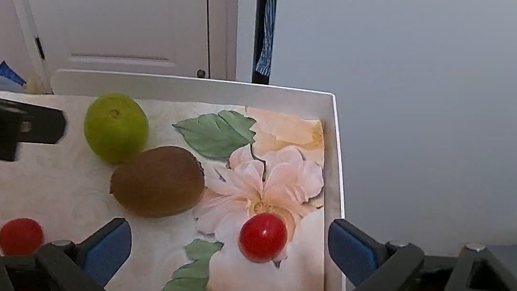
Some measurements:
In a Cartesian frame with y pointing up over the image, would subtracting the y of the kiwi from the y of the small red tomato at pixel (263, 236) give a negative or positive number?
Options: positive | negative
negative
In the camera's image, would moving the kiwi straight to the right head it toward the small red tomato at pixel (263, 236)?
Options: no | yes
yes
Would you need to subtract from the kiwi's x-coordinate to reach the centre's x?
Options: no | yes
no
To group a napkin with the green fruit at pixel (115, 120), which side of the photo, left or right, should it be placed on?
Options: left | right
left
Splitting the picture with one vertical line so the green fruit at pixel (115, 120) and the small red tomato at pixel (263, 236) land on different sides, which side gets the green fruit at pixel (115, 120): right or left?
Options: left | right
left
